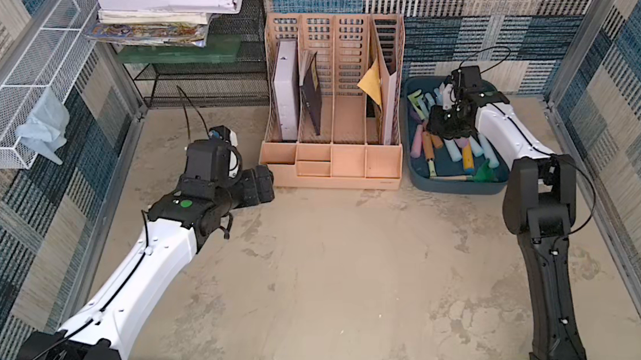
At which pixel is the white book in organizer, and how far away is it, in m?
(287, 80), 0.984 m
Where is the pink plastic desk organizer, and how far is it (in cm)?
(335, 87), 122.1 cm
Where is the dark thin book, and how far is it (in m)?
(312, 87), 1.141 m
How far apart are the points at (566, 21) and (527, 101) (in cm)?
25.1
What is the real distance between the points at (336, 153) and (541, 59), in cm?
63.6
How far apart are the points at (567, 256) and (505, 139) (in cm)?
20.9
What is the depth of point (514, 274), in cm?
91.5
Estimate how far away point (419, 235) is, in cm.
98.0
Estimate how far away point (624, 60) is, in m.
0.983
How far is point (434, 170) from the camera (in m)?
1.062
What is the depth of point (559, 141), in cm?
115.8
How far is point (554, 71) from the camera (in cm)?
121.3
